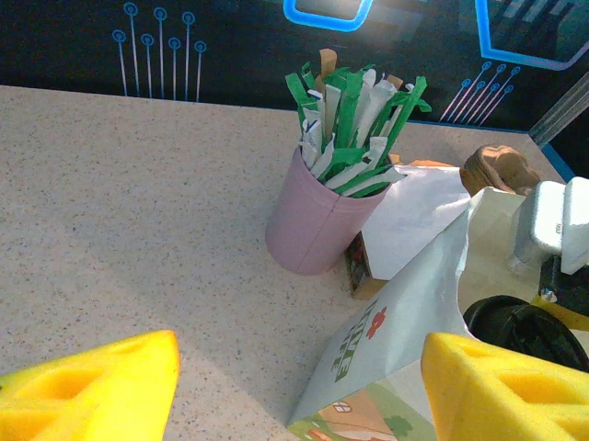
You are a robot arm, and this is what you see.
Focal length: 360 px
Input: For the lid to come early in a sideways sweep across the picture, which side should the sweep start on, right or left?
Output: right
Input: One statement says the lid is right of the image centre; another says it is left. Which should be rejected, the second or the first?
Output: the second
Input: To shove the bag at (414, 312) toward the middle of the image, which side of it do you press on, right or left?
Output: right
